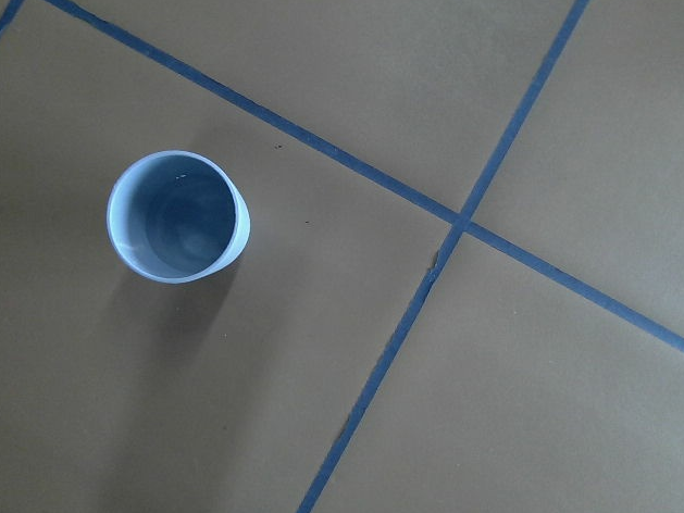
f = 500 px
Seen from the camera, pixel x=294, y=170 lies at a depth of 40.4 cm.
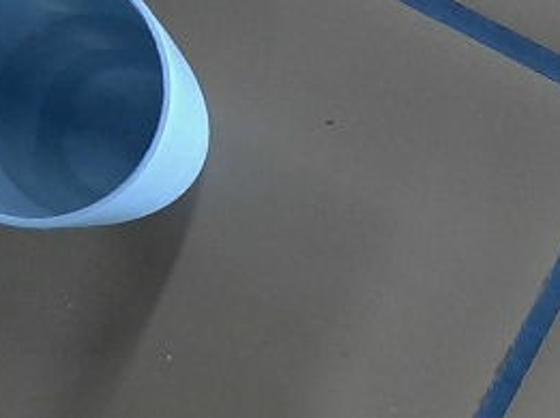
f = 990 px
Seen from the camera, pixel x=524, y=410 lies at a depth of 37.5 cm.
